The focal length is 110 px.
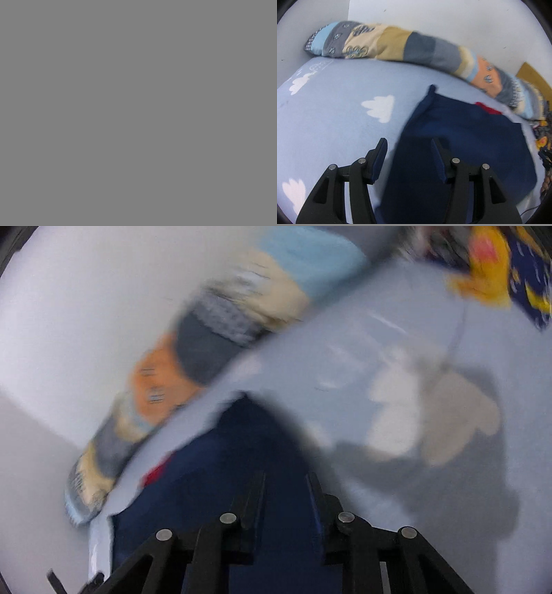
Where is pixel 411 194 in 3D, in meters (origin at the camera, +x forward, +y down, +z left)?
(0.136, 0.132, -0.003)

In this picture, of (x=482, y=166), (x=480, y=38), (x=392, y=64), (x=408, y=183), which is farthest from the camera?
(x=480, y=38)

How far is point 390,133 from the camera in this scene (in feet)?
0.78

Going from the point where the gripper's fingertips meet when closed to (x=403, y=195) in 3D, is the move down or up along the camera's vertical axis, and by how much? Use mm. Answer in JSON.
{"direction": "down", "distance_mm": 98}

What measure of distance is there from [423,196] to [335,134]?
0.762 ft

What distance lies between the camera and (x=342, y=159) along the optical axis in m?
0.18

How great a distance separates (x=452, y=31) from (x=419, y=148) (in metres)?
0.94

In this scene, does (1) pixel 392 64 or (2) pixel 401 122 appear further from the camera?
(1) pixel 392 64

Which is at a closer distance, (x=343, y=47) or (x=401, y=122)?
(x=401, y=122)

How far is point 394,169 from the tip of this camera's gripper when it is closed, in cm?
7.2

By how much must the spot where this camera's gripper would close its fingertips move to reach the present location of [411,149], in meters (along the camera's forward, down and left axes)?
(0.057, 0.032, -0.005)

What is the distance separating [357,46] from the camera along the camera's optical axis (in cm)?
36.6

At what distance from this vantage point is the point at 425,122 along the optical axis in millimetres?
233

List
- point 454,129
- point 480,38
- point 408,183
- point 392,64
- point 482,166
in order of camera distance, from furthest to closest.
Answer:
point 480,38 → point 392,64 → point 454,129 → point 408,183 → point 482,166

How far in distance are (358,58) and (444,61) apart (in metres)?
0.41

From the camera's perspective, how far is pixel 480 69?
0.38m

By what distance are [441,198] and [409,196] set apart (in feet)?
0.19

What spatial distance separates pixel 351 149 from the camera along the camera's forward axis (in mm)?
196

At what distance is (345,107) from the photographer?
0.26m

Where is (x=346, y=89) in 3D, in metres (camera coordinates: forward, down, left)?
(0.301, -0.076, 0.206)

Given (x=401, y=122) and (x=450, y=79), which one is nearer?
(x=401, y=122)

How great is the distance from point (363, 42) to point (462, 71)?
45.2 cm

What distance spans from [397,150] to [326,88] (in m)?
0.34

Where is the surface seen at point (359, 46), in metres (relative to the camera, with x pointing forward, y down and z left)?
(0.367, -0.295, 0.222)

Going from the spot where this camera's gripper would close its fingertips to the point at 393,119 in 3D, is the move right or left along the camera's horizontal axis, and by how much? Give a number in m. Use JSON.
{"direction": "left", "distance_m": 0.039}

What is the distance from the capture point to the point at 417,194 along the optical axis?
136mm

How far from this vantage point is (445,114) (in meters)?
0.26
